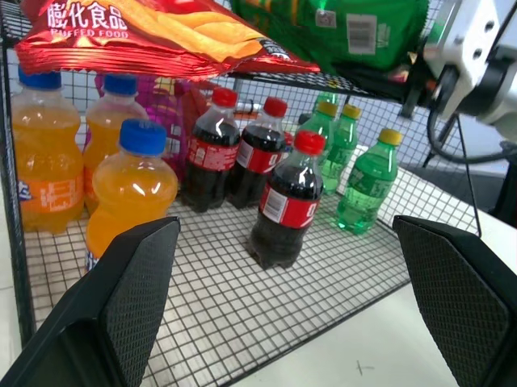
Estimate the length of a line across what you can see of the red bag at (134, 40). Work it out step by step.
Actual size: about 12.3 cm
Opposite edges: (19, 40), (271, 40)
Size in the image = 271 - 19 = 252 px
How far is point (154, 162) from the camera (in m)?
0.21
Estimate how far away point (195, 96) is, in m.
0.51
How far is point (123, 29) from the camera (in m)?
0.13
